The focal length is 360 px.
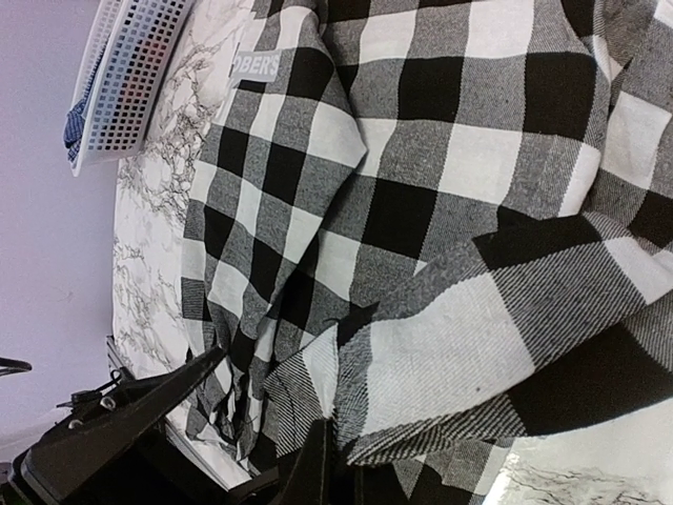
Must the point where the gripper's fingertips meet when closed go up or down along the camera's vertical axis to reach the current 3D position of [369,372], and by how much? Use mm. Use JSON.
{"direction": "up", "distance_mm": 22}

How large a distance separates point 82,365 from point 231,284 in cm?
61.0

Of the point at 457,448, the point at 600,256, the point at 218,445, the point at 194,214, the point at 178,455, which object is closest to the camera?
the point at 600,256

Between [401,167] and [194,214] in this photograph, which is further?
[194,214]

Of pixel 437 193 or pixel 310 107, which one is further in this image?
pixel 310 107

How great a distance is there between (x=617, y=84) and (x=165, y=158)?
1.556ft

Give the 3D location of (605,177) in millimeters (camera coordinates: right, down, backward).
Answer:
(130, -34, -133)

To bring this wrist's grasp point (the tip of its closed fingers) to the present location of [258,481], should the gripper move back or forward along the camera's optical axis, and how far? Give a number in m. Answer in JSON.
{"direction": "forward", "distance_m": 0.034}

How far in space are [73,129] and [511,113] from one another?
1.934 feet

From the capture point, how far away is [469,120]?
17.5 centimetres

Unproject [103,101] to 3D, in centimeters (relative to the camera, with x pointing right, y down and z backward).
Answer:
(-29.6, -19.5, -38.8)

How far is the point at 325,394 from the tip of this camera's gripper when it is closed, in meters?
0.012

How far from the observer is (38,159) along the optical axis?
0.517m

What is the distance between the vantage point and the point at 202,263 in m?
0.311

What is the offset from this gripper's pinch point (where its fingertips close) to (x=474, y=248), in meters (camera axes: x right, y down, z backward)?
(0.040, -0.052, -0.003)

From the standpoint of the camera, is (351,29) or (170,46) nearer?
(351,29)

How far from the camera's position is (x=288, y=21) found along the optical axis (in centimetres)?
23.2

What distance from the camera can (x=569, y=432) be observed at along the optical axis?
0.143 metres

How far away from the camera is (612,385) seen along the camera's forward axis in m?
0.069

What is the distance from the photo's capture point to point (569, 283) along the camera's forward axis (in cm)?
8.0

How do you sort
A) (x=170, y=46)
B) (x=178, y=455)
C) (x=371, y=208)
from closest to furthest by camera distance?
1. (x=178, y=455)
2. (x=371, y=208)
3. (x=170, y=46)

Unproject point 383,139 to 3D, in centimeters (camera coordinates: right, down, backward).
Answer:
(3.3, -6.7, -21.1)

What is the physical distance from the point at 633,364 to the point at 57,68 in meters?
0.833

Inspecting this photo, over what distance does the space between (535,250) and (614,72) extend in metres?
0.113

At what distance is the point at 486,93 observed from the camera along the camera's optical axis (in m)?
0.167

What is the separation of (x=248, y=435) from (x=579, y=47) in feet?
1.211

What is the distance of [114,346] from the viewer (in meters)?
0.647
